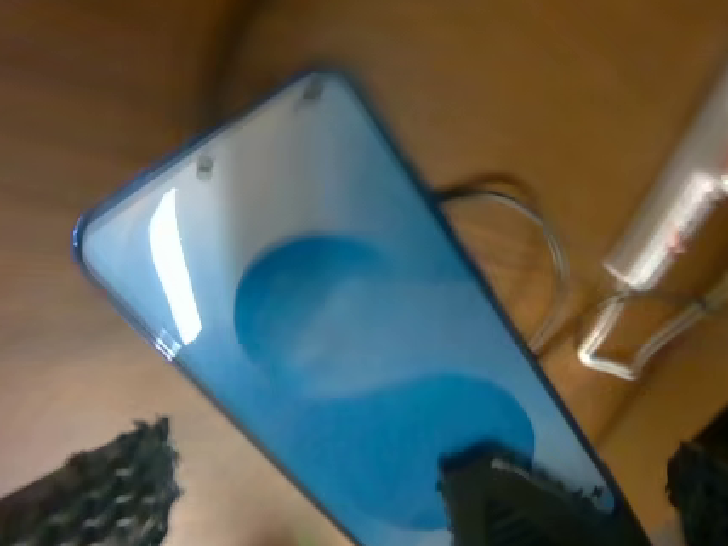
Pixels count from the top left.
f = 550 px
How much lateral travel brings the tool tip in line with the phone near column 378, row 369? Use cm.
Left 1.4 centimetres

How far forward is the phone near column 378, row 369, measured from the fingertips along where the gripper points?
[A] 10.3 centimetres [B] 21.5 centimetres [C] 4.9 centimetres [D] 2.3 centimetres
C

